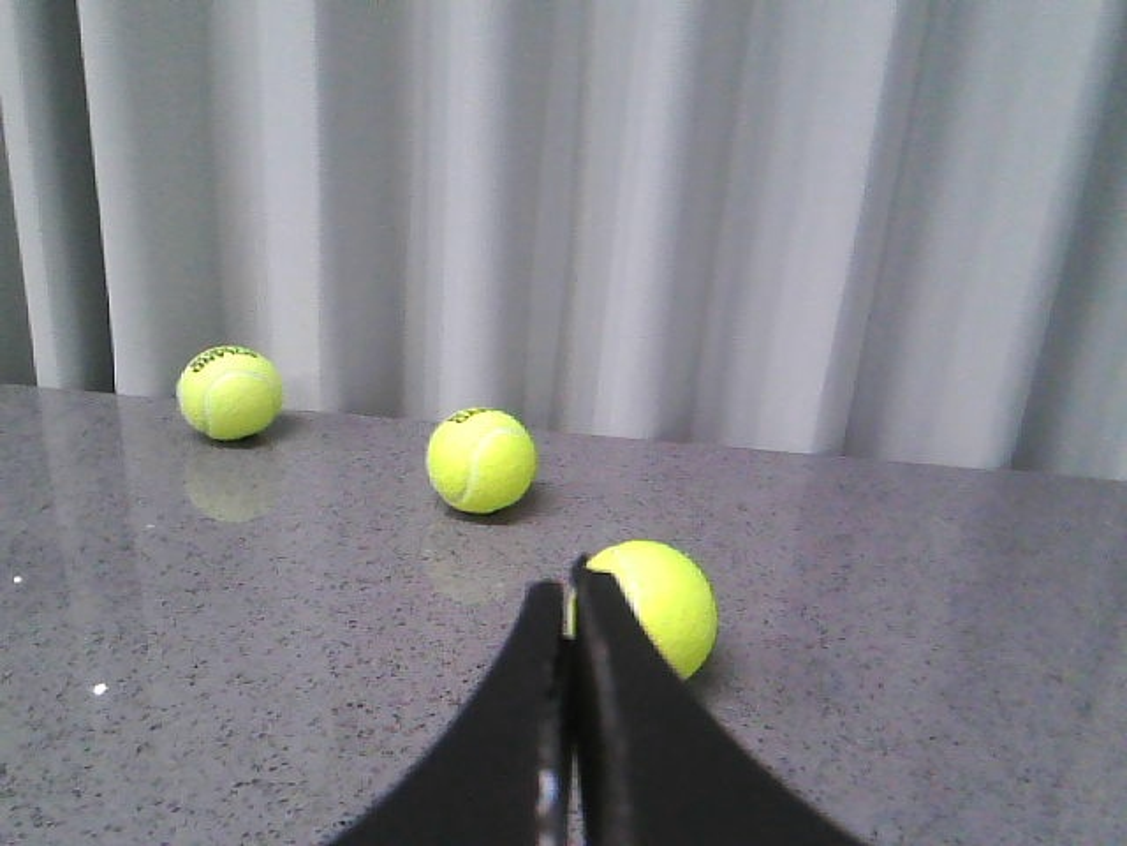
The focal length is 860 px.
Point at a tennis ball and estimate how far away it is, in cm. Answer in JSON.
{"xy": [479, 450], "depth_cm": 51.7}
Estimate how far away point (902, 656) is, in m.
0.44
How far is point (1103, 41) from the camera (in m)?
0.59
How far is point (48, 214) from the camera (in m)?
0.65
